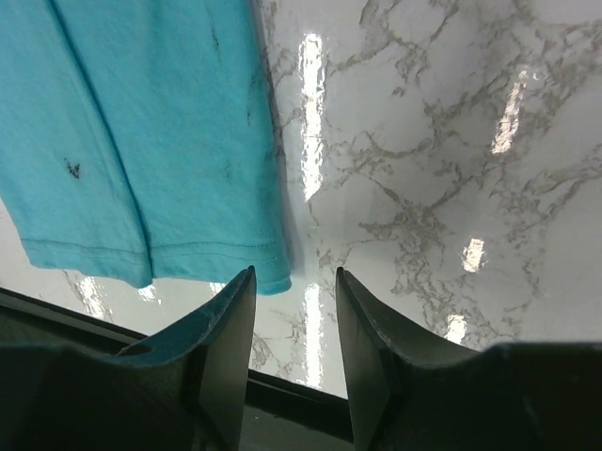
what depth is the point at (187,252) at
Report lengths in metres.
0.196 m.

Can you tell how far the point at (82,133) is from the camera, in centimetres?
18.9 cm.

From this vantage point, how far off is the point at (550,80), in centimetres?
11.1 cm.

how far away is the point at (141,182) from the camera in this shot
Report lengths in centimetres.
18.8 cm.

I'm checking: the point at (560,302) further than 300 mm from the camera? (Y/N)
N.

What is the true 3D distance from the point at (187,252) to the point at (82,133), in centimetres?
8.2 cm.

